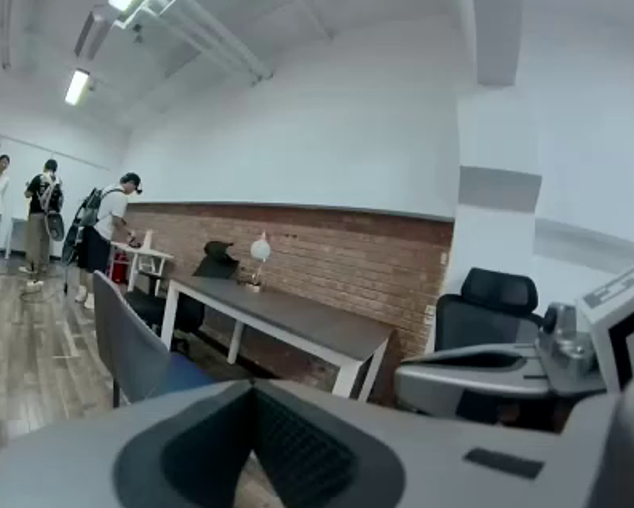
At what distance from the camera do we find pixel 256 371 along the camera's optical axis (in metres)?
1.785

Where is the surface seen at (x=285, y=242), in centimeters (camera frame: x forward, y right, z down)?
(188.5, -24.6, -9.6)

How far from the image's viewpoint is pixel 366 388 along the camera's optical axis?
1.386 meters

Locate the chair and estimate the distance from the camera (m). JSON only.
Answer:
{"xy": [128, 345], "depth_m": 0.493}

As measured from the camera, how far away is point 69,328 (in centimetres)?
125.7

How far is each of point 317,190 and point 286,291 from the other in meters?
0.772

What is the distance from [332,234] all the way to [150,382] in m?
1.428

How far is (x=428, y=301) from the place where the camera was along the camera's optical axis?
140.6 cm

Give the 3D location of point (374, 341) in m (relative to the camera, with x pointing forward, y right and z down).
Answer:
(1.002, 0.251, 0.361)

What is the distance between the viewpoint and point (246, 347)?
185.6cm

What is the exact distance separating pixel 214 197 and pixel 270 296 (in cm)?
128.5

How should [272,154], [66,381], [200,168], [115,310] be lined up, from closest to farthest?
[115,310], [66,381], [272,154], [200,168]

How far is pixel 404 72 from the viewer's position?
1.514 m

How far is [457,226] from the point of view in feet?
4.030

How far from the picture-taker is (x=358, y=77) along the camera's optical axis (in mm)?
1669

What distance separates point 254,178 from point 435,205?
1.376 metres

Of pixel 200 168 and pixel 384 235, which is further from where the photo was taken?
pixel 200 168

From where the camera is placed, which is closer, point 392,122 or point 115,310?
point 115,310
